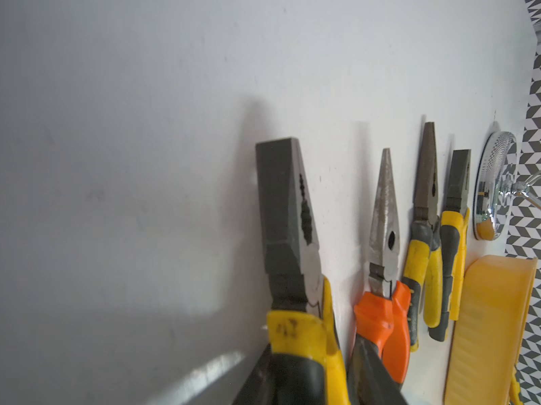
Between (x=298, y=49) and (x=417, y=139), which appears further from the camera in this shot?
(x=417, y=139)

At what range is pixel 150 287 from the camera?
7.0 centimetres

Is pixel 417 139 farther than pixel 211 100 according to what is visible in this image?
Yes

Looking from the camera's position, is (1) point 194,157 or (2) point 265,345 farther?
(2) point 265,345

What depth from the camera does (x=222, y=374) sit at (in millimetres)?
86

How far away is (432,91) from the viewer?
169 millimetres

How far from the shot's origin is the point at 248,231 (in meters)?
0.09

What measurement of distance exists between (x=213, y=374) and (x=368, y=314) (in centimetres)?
8.4

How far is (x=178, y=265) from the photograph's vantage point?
0.243 ft

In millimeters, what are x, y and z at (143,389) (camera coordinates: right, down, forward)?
(-37, 52, 71)

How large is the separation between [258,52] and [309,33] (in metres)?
0.03

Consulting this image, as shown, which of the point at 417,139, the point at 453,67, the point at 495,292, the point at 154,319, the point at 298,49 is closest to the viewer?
the point at 154,319

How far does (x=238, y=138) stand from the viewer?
81 mm

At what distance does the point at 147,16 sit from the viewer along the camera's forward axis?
0.215ft

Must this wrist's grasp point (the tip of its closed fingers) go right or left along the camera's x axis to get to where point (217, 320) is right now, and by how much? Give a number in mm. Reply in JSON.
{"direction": "left", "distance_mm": 34}

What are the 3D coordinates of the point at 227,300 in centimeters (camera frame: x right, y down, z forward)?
(-1.5, 3.4, 8.4)

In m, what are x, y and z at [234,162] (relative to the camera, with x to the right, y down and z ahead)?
(-0.011, -0.012, 0.081)

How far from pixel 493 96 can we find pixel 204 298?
41.8 cm

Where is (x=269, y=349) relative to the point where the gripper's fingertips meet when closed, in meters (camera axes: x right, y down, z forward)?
(-0.015, -0.004, -0.008)

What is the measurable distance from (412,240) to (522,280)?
21.9cm

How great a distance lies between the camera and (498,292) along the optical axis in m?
0.24

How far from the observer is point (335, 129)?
0.355 feet

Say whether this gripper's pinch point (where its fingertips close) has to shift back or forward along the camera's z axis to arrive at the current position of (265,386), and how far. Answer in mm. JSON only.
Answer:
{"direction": "back", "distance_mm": 28}

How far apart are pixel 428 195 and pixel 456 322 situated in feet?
0.80

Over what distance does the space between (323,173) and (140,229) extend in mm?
74

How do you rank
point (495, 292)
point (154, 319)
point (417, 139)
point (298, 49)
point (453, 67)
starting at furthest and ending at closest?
1. point (495, 292)
2. point (453, 67)
3. point (417, 139)
4. point (298, 49)
5. point (154, 319)

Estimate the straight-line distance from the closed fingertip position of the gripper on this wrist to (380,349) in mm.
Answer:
59
